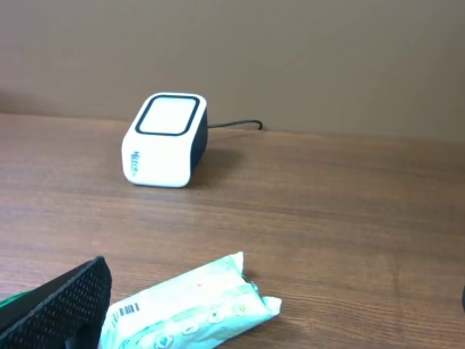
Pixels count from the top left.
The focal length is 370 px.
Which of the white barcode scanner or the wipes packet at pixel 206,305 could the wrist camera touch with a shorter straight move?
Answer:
the wipes packet
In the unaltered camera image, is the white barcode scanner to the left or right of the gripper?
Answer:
left
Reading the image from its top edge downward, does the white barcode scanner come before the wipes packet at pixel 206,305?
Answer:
yes
